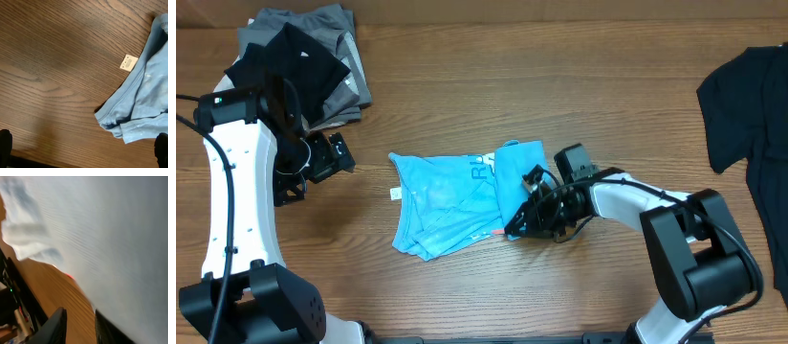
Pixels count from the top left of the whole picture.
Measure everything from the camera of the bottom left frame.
[request] How far is the blue cloth at x=142, y=246 laterally from where the fingertips are? (Unit: mm)
[reply] 31 millimeters right.
[request] Say whether I should move up or down, in my camera's view, to point at the blue cloth at x=142, y=246.
[reply] Up.
